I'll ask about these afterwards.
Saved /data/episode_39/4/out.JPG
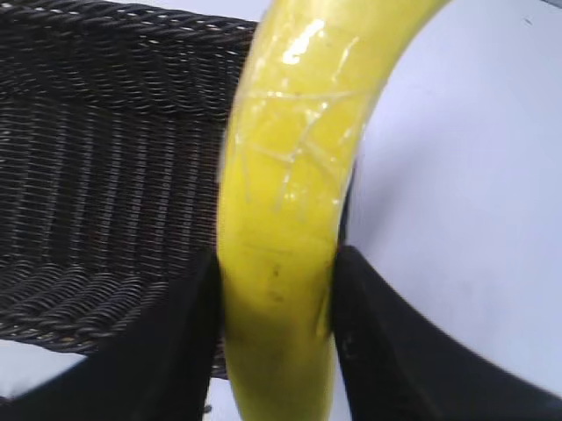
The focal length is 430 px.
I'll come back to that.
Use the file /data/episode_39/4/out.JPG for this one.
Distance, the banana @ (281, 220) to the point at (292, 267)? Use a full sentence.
The Euclidean distance from the banana @ (281, 220) to the point at (292, 267) measures 1.2 cm.
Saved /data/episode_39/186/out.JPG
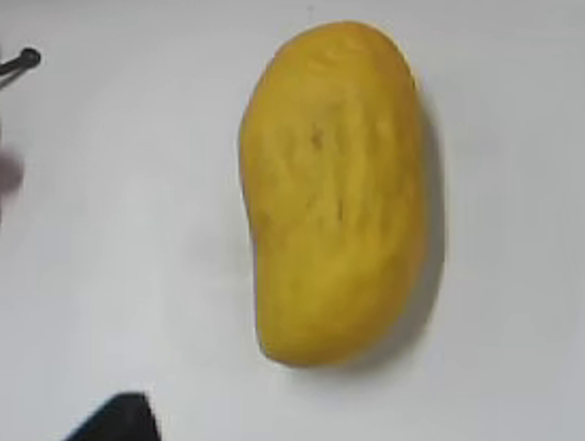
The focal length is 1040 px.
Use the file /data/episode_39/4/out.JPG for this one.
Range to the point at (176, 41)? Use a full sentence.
The point at (176, 41) appears at a camera distance of 25.8 cm.
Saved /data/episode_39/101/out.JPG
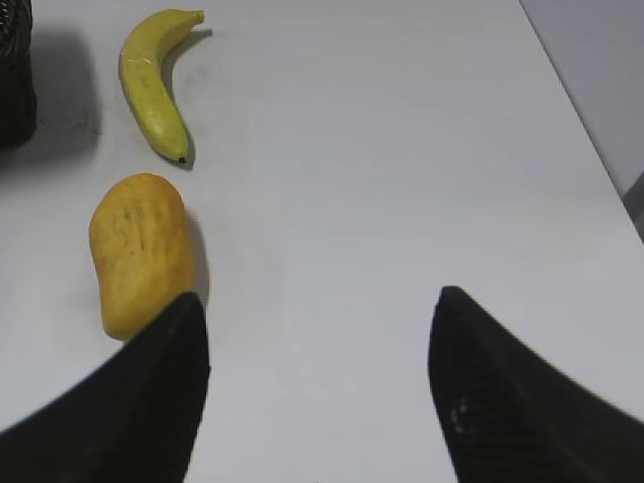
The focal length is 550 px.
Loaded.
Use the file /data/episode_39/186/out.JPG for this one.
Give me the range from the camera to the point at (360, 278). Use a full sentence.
The point at (360, 278) is at a depth of 32.2 cm.
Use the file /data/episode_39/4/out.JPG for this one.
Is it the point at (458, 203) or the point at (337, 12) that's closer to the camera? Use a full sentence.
Comparing the point at (458, 203) and the point at (337, 12), the smaller distance from the camera belongs to the point at (337, 12).
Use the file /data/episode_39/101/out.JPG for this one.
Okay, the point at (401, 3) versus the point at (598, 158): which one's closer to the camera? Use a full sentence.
Weighing the point at (401, 3) against the point at (598, 158) for camera distance, the nearer is the point at (598, 158).
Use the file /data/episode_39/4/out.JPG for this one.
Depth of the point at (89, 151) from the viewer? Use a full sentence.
In camera coordinates, the point at (89, 151) has a depth of 32.3 cm.
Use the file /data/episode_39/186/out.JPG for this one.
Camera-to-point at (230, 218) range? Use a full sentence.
The point at (230, 218) is at a depth of 37.8 cm.
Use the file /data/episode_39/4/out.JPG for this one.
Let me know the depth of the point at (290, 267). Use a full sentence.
Seen from the camera, the point at (290, 267) lies at a depth of 9.9 cm.
